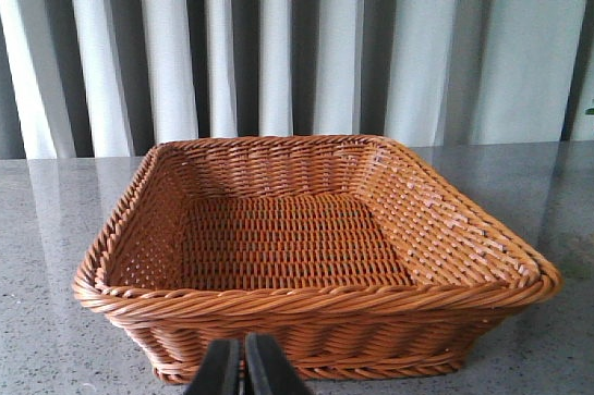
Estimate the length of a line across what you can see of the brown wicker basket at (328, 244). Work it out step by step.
Physical span ≈ 24.4 cm
Edges: (82, 261), (538, 253)
Span in the image = √((538 − 82)² + (261 − 253)²) = 456 px
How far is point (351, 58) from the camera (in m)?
0.716
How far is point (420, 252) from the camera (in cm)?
38.7
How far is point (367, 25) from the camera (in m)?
0.725
